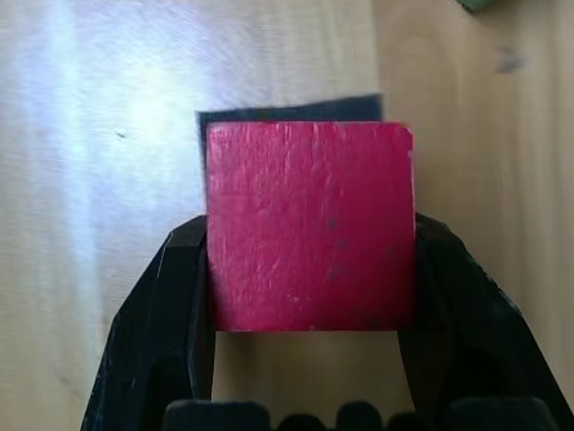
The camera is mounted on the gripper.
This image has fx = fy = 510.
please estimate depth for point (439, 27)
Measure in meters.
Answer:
approx. 0.142 meters
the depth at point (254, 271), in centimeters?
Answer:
approx. 10.2 centimeters
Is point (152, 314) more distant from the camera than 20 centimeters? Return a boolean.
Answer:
false
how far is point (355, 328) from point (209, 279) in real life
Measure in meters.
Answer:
approx. 0.031 meters
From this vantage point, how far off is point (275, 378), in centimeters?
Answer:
approx. 14.2 centimeters
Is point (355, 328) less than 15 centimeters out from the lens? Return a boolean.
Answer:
true
